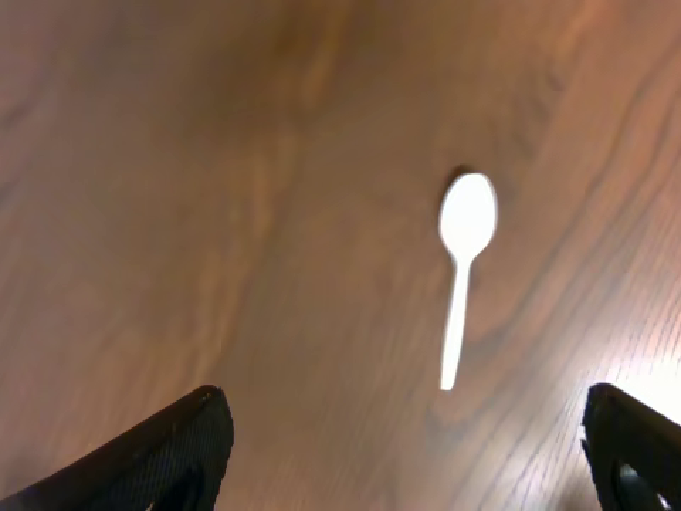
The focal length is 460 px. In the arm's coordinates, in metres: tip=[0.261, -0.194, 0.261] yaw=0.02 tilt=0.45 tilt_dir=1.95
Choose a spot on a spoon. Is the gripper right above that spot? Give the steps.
Spoon: pixel (467, 222)
Going straight down, the gripper lands at: (458, 294)
Error right in the image ≈ 0.006 m
Error up in the image ≈ 0.056 m
Image right, in the arm's axes = (cos(yaw), sin(yaw)) = (cos(0.02), sin(0.02)) = (1.000, 0.020)
Image up, in the arm's axes = (-sin(yaw), cos(yaw)) = (-0.020, 1.000)
Move = error right × image right + error up × image up = 0.006 × (1.000, 0.020) + 0.056 × (-0.020, 1.000) = (0.005, 0.056) m
New position = tip + move = (0.261, -0.194) + (0.005, 0.056) = (0.266, -0.138) m
Distance to move = √(0.005² + 0.056²) = 0.056 m
Lined up (within 0.02 m)? 0.056 ≥ 0.02, so no
